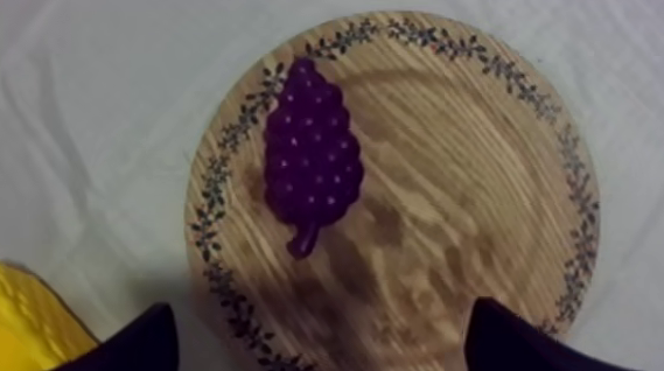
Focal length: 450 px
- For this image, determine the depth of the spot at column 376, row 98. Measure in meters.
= 0.35
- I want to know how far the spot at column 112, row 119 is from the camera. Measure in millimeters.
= 378
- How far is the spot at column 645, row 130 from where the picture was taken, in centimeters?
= 34
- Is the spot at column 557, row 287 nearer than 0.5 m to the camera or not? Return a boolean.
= True
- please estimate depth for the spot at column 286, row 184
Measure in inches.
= 13
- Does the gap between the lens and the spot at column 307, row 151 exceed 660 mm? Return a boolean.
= False
